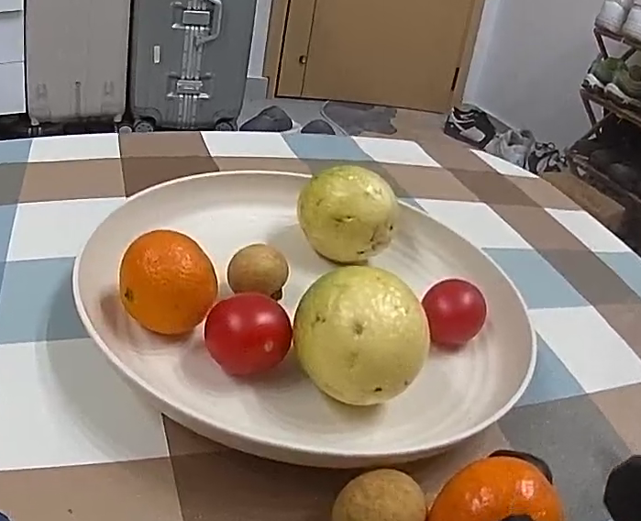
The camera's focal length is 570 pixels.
Can you tell how far the point at (584, 378) is from the camera?
10.8 in
Which has the larger distance to the camera, the small tan fruit at (376, 515) or the cream plate at (359, 431)?
the cream plate
depth check: the point at (636, 350) vs the point at (336, 388), which is farther
the point at (636, 350)
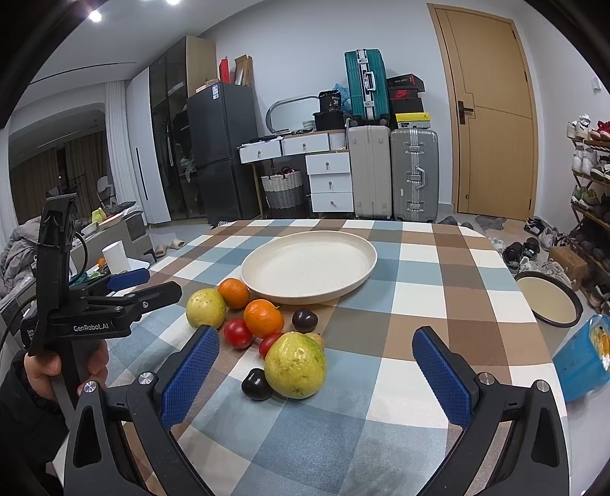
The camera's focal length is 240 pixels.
Can you tell how far the cream plate at (309, 267) is from the camera?
14.6 in
Which has the larger distance to the camera, the point at (385, 128) or the point at (320, 383)?
the point at (385, 128)
depth check: the point at (431, 355) vs the point at (459, 113), which is farther
the point at (459, 113)
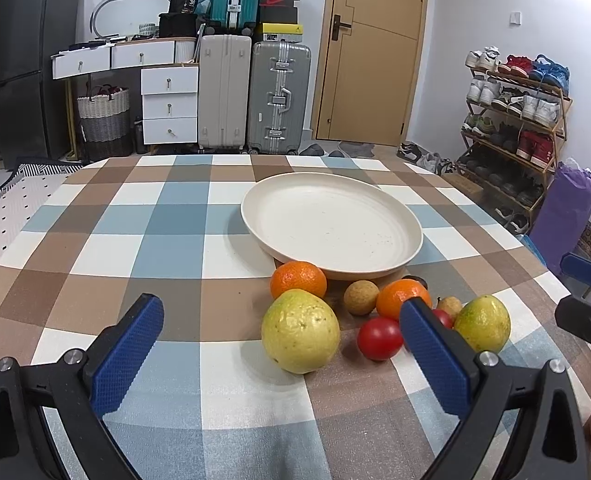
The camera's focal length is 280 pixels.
Can you tell how far the small brown fruit at (360, 298) is from the camera?
8.9 in
Which has the larger distance to the camera, the cream plate at (330, 220) or the red tomato at (378, 338)?
the cream plate
depth check: the point at (277, 62) vs the point at (235, 234), which is farther
the point at (277, 62)
